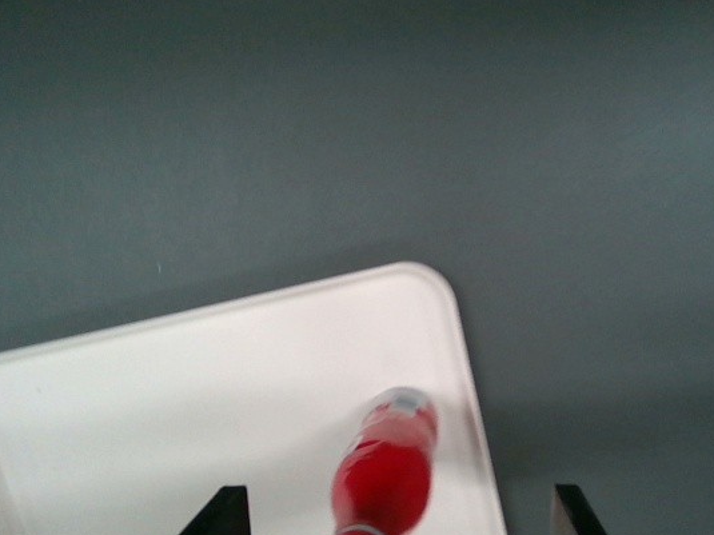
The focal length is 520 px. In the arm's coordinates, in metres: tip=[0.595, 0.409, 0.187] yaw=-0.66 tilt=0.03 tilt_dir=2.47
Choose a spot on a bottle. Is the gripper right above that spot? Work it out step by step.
Bottle: at (379, 504)
Going straight down, the gripper lands at: (419, 377)
Error right in the image ≈ -0.010 m
Error up in the image ≈ -0.020 m
Image right, in the arm's axes = (cos(yaw), sin(yaw)) = (cos(-0.66), sin(-0.66)) = (0.790, -0.613)
Image up, in the arm's axes = (-sin(yaw), cos(yaw)) = (0.613, 0.790)
Move = error right * image right + error up * image up = -0.010 * (0.790, -0.613) + (-0.020) * (0.613, 0.790) = (-0.020, -0.010) m
Target = tip + move = (0.595, 0.409) + (-0.020, -0.010) = (0.575, 0.399) m
Length of the move = sqrt((-0.020)^2 + (-0.010)^2) = 0.022 m
Lined up (within 0.02 m)? 0.022 >= 0.02, so no
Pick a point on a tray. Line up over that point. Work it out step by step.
Tray: at (182, 411)
Going straight down, the gripper lands at: (419, 377)
Error right in the image ≈ -0.143 m
Error up in the image ≈ -0.018 m
Image right, in the arm's axes = (cos(yaw), sin(yaw)) = (cos(-0.66), sin(-0.66)) = (0.790, -0.613)
Image up, in the arm's axes = (-sin(yaw), cos(yaw)) = (0.613, 0.790)
Move = error right * image right + error up * image up = -0.143 * (0.790, -0.613) + (-0.018) * (0.613, 0.790) = (-0.124, 0.073) m
Target = tip + move = (0.595, 0.409) + (-0.124, 0.073) = (0.471, 0.482) m
Length of the move = sqrt((-0.124)^2 + 0.073^2) = 0.144 m
Lined up to begin with (within 0.02 m)? 0.144 >= 0.02, so no
